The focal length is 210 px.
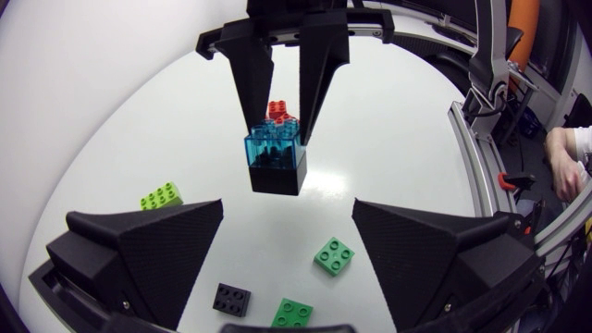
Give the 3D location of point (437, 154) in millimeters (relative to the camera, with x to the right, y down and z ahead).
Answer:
(263, 8, 298)

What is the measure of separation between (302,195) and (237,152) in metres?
0.13

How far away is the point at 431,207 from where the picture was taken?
0.24m

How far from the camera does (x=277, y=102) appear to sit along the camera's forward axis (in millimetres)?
383

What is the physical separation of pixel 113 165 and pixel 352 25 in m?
0.47

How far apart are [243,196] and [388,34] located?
248 mm

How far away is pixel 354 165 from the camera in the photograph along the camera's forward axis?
0.979ft

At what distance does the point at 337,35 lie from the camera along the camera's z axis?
11.2 centimetres

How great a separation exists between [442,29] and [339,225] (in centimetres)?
154.2

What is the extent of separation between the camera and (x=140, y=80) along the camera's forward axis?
22.03 inches

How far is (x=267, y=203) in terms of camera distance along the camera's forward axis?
26.6cm

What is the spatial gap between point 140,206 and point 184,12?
76.4 centimetres

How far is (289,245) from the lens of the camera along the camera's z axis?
0.23 metres

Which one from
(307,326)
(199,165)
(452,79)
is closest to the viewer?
(307,326)

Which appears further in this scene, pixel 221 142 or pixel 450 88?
pixel 450 88

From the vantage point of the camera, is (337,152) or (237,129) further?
(237,129)

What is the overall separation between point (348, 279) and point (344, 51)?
0.22m

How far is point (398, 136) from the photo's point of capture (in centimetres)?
33.3

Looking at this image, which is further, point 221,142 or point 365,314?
point 221,142

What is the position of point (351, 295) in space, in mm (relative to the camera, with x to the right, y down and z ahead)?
(70, 156, 179)

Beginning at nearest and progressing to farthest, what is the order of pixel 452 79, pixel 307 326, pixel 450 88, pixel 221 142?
1. pixel 307 326
2. pixel 221 142
3. pixel 450 88
4. pixel 452 79

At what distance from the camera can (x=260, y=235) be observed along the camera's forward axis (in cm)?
23.6

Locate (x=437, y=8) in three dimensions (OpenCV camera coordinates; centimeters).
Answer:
(118.0, -109.9, 102.1)
